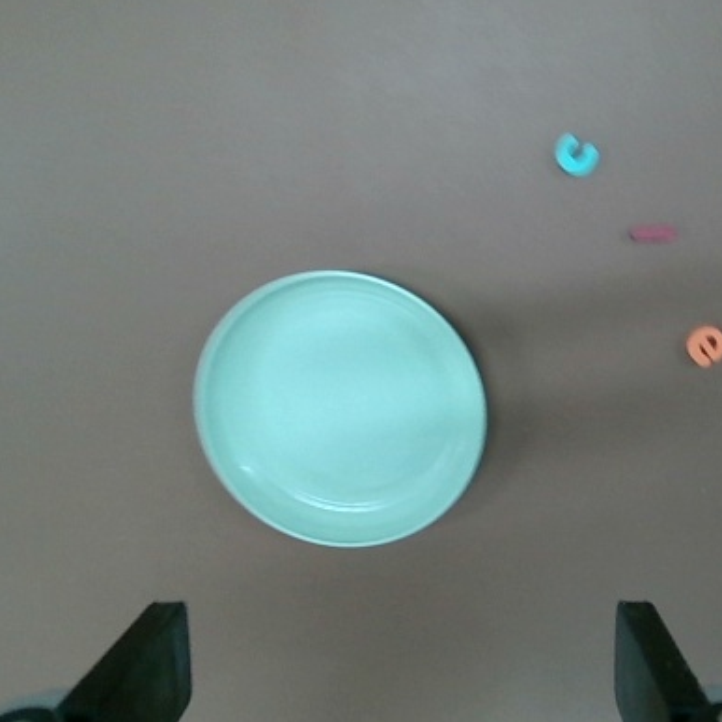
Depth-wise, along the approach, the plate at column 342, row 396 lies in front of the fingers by 13 inches.
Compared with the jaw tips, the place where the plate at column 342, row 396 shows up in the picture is higher.
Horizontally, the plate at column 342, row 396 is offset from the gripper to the left.
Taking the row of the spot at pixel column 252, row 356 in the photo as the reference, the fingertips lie below it.
